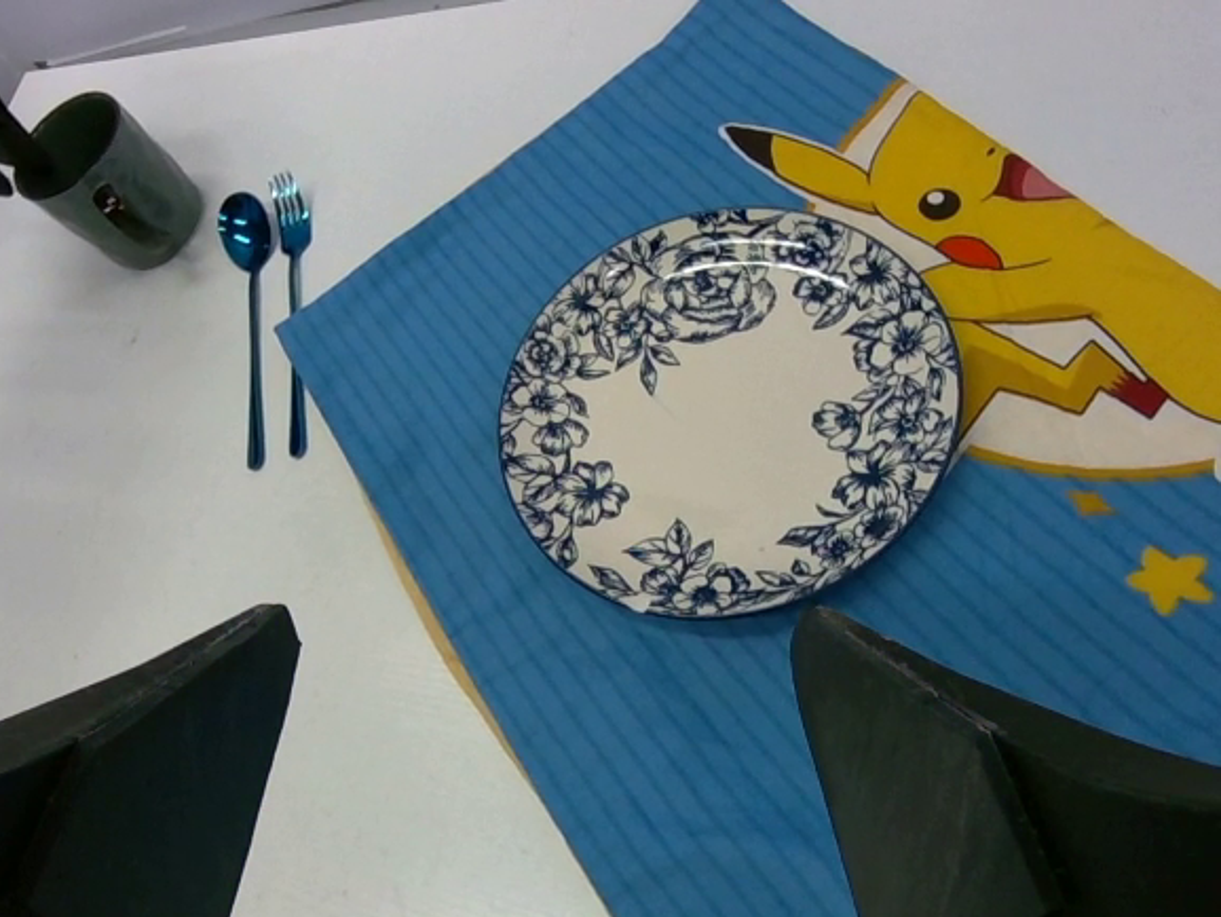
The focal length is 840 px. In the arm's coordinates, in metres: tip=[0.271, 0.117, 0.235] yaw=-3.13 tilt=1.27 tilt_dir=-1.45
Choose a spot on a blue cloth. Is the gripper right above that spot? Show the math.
Blue cloth: pixel (655, 730)
Where the gripper would land: (728, 753)
Error right in the picture ≈ -0.030 m
Error up in the picture ≈ 0.010 m
Picture right, in the arm's axes = (cos(yaw), sin(yaw)) = (cos(-3.13), sin(-3.13)) = (-1.000, -0.012)
Picture up, in the arm's axes = (-sin(yaw), cos(yaw)) = (0.012, -1.000)
Move = error right * picture right + error up * picture up = -0.030 * (-1.000, -0.012) + 0.010 * (0.012, -1.000) = (0.030, -0.010) m
Goal = tip + move = (0.271, 0.117) + (0.030, -0.010) = (0.301, 0.107) m
Distance to move = sqrt(0.030^2 + (-0.010)^2) = 0.032 m
Lined up (within 0.02 m)? 0.032 >= 0.02, so no
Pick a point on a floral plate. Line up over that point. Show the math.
Floral plate: pixel (729, 410)
Where the gripper would land: (728, 753)
Error right in the picture ≈ 0.015 m
Error up in the picture ≈ 0.159 m
Picture right, in the arm's axes = (cos(yaw), sin(yaw)) = (cos(-3.13), sin(-3.13)) = (-1.000, -0.012)
Picture up, in the arm's axes = (-sin(yaw), cos(yaw)) = (0.012, -1.000)
Move = error right * picture right + error up * picture up = 0.015 * (-1.000, -0.012) + 0.159 * (0.012, -1.000) = (-0.013, -0.159) m
Goal = tip + move = (0.271, 0.117) + (-0.013, -0.159) = (0.258, -0.042) m
Distance to move = sqrt((-0.013)^2 + (-0.159)^2) = 0.160 m
Already lined up (within 0.02 m)? 0.160 >= 0.02, so no
